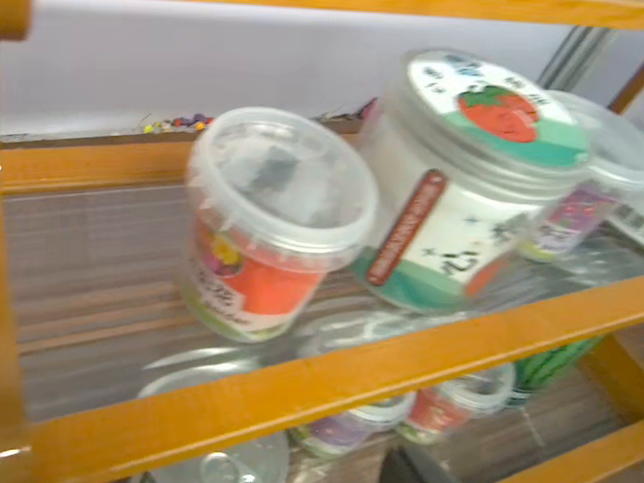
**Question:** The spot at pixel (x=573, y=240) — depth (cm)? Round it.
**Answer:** Approx. 34 centimetres

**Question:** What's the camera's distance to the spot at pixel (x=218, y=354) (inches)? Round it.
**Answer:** Approx. 8 inches

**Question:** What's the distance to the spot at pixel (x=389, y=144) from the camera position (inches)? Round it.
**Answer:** Approx. 9 inches

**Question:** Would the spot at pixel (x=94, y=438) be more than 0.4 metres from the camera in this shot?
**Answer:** No

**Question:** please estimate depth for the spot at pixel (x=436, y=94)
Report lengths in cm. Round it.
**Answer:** Approx. 23 centimetres

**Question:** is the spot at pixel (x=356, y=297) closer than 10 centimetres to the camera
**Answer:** No

